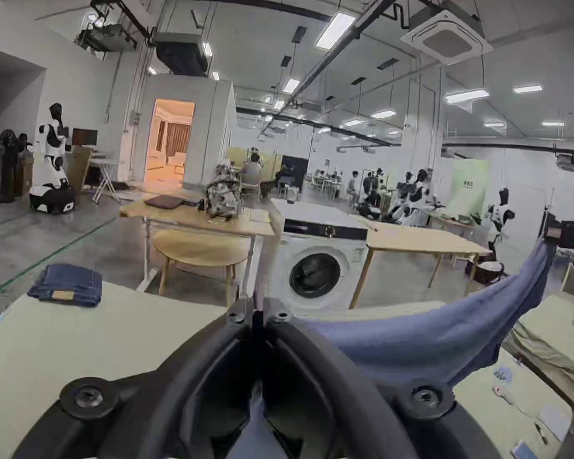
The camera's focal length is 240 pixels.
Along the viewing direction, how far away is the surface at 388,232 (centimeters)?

about 200.0 cm

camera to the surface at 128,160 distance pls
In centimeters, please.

about 491.2 cm

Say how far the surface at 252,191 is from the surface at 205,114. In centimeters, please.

about 240.9 cm

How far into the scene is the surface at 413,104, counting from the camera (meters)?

about 5.827 m

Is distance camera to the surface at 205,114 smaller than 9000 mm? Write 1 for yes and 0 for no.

1

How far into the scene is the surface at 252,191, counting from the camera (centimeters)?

about 610.7 cm

